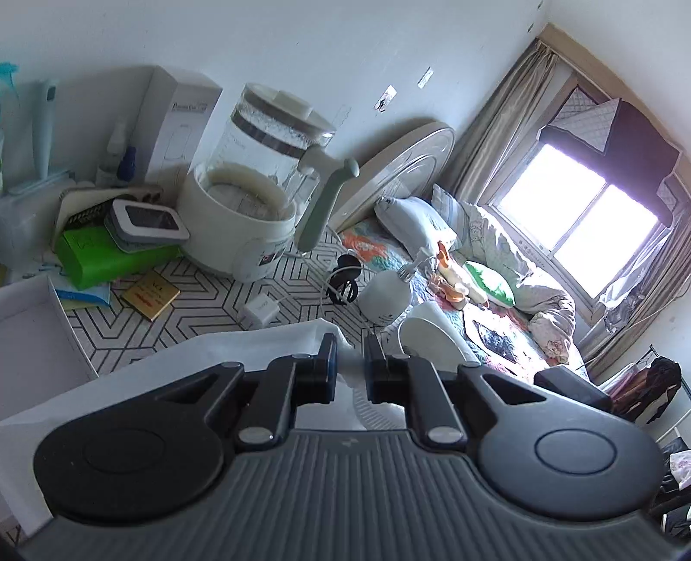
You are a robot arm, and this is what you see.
1. Give me the direct distance from the spot at pixel 436,85 to the spot at pixel 467,174. Give it in cm. Number only.
140.6
2. How far is it from the spot at pixel 197,476 over to the spot at pixel 288,420, in cm? Number only.
2.7
3. Which one is more in the foreground, the spot at pixel 186,77 or the spot at pixel 436,85?
spot at pixel 186,77
4. As seen in the photo, which lies farther from the camera: the spot at pixel 242,391 or the spot at pixel 584,296?
spot at pixel 584,296
5. From where the camera sits, does the spot at pixel 197,476 lie nearer than the spot at pixel 288,420?
yes
